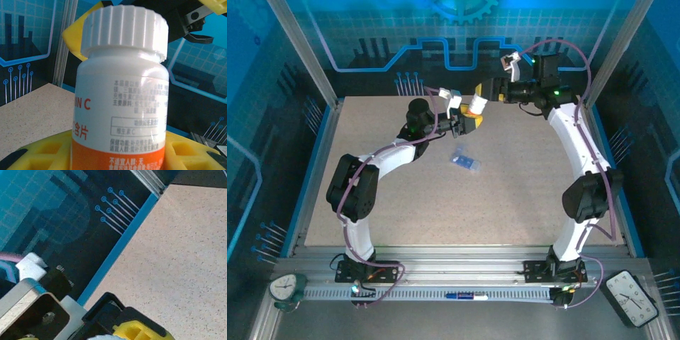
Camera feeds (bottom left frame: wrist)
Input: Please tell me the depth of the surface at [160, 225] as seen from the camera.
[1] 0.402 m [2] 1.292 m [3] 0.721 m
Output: [3] 0.721 m
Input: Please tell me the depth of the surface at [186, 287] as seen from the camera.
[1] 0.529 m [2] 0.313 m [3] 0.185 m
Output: [1] 0.529 m
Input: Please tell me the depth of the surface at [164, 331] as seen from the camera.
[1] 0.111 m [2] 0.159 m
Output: [2] 0.159 m
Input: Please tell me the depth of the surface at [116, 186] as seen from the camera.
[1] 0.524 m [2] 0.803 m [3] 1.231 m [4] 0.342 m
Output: [2] 0.803 m
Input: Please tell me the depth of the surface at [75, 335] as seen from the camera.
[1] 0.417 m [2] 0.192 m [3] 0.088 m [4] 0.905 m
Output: [2] 0.192 m
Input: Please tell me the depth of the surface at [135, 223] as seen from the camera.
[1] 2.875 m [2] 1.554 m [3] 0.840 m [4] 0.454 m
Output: [3] 0.840 m
